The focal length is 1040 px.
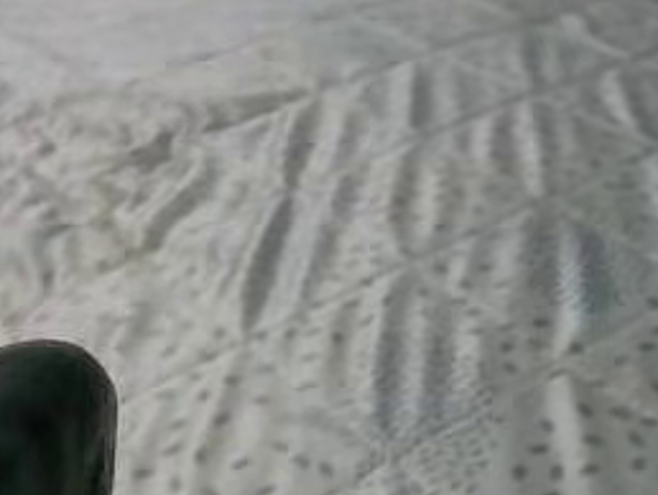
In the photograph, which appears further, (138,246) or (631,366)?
(138,246)

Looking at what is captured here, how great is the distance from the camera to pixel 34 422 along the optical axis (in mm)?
84

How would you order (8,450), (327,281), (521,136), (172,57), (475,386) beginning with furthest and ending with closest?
(172,57), (521,136), (327,281), (475,386), (8,450)

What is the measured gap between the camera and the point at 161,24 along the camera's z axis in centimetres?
77.8

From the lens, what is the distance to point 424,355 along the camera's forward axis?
0.441m

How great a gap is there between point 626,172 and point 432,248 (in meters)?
0.131

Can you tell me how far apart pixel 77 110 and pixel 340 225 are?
0.727ft

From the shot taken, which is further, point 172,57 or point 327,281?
point 172,57

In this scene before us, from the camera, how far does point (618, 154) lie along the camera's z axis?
58.2cm

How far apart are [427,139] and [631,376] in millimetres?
227

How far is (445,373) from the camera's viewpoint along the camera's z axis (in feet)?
1.411

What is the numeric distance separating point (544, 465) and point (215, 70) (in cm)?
40.7

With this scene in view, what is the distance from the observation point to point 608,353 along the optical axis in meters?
0.437

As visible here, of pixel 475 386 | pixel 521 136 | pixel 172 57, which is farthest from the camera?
pixel 172 57

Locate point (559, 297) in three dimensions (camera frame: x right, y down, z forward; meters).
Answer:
(0.106, 0.023, 0.472)

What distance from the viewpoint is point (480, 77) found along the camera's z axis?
675 mm

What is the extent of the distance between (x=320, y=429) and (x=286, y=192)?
0.617ft

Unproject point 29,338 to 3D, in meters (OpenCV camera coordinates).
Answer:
(-0.133, 0.041, 0.468)

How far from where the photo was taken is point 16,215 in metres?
0.560

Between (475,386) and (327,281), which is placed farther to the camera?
(327,281)

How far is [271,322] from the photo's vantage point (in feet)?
1.531

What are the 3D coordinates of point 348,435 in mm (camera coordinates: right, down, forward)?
(8, 74, 402)

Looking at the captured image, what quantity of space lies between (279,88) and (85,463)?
0.592 m
